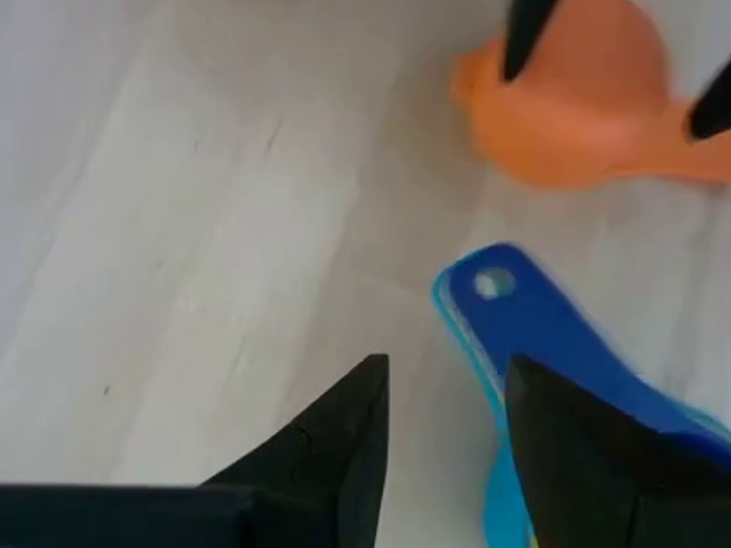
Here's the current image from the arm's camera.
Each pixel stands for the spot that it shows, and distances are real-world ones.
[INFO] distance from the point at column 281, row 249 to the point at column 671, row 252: 15.9 cm
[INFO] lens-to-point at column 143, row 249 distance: 19.7 cm
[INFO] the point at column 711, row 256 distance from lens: 22.0 cm
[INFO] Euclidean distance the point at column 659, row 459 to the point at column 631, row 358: 16.5 cm
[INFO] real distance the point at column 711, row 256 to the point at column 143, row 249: 22.6 cm
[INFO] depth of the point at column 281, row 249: 20.2 cm
